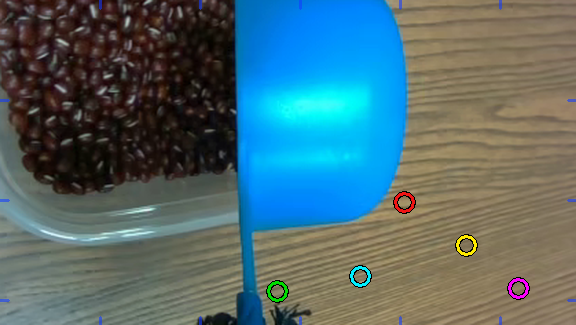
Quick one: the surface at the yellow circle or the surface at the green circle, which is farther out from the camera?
The surface at the yellow circle is further.
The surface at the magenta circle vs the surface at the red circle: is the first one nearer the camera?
Nope
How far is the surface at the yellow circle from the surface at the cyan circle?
Straight line: 10.3 centimetres.
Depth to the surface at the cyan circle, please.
Estimated at 32.1 centimetres.
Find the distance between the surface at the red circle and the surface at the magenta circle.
roughly 17.0 centimetres
